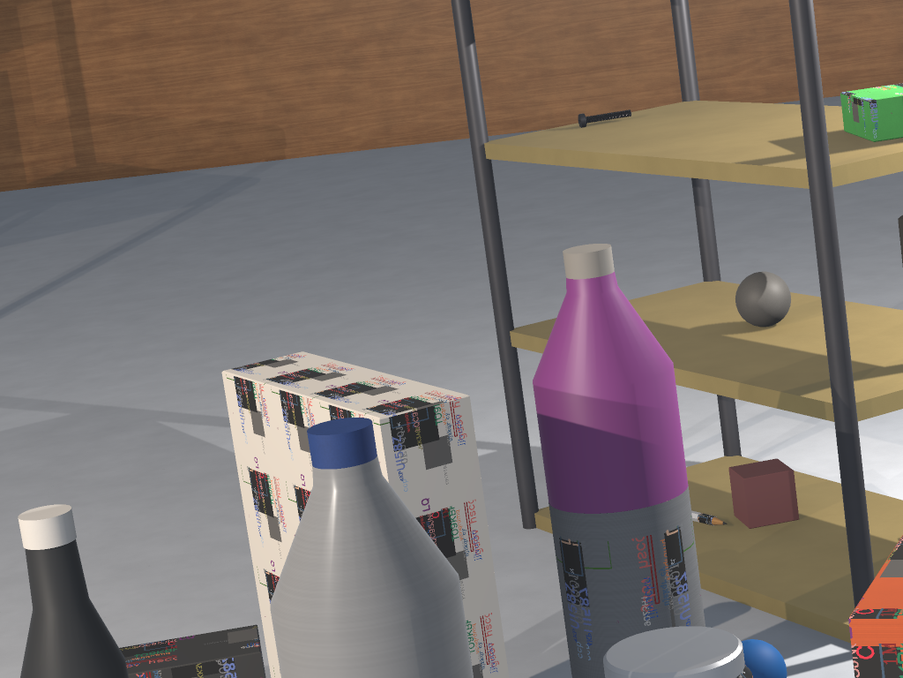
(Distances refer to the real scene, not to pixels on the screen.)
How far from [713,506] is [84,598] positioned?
0.733 meters

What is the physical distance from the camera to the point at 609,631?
4.726 ft

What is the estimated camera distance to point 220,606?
1871 mm

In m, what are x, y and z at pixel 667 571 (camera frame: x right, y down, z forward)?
(0.133, 0.143, 1.436)

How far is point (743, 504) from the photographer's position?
72.40 inches

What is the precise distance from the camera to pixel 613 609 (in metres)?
1.436

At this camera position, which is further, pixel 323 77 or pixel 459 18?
pixel 323 77

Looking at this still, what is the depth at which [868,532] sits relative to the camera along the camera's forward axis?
1.550m

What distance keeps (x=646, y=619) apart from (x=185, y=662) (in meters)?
0.303

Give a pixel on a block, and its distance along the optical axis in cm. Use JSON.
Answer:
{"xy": [764, 493], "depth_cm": 183.2}

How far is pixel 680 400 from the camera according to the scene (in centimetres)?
233.7

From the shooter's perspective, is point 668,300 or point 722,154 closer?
point 722,154

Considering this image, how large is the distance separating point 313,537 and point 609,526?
0.408m

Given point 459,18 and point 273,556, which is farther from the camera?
point 459,18

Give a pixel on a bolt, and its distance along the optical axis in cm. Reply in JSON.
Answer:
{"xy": [601, 117], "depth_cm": 191.2}

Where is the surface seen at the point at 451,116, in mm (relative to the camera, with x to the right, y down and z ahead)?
(-1, -457, 4802)

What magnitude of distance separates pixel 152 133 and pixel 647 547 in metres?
3.633

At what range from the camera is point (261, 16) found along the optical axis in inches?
190.33

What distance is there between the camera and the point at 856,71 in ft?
15.154
